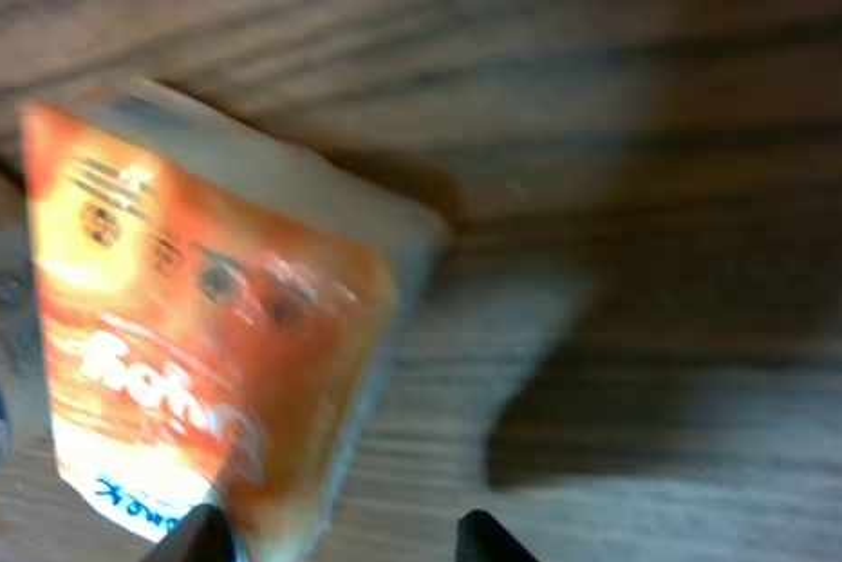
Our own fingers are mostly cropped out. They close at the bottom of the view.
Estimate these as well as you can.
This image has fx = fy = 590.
> Within 26 millimetres, is the end effector aimed at the packet located at 235,262?
No.
